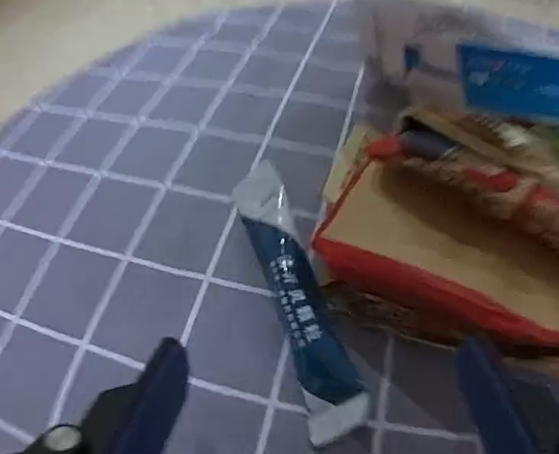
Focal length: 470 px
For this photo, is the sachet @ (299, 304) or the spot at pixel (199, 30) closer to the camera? the sachet @ (299, 304)
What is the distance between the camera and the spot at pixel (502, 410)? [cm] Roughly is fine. 8 centimetres
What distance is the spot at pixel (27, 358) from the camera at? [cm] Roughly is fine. 15 centimetres
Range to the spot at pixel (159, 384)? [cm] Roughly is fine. 10 centimetres
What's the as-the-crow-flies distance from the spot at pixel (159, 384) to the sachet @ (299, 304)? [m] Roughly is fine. 0.08 metres
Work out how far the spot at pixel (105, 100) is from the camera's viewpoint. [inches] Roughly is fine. 10 inches
